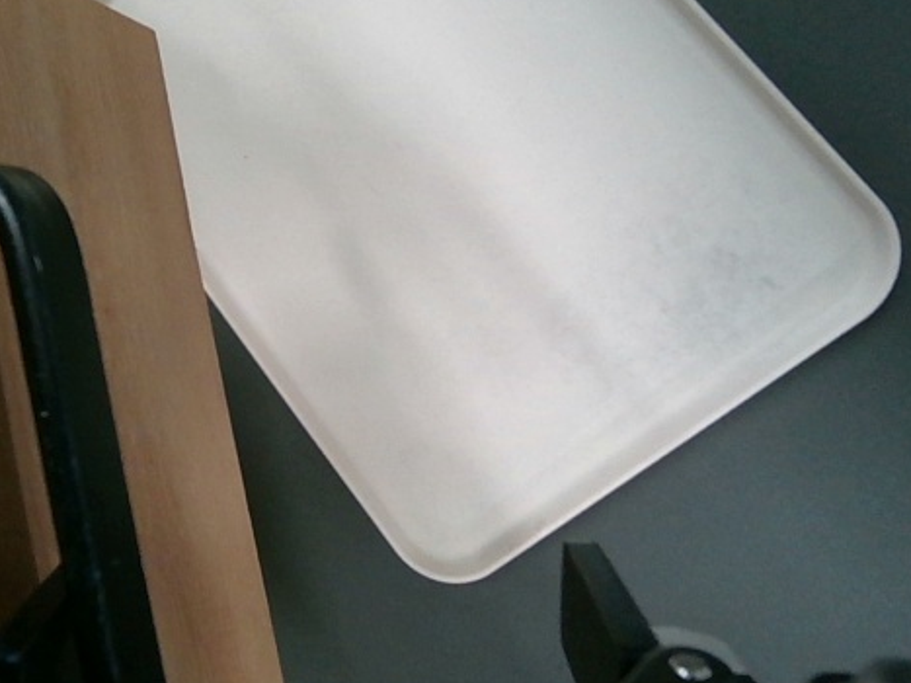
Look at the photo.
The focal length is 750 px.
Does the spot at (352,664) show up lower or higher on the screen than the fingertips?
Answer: Lower.
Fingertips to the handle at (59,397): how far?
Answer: 6.7 centimeters.
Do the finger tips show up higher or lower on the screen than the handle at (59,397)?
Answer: Lower.
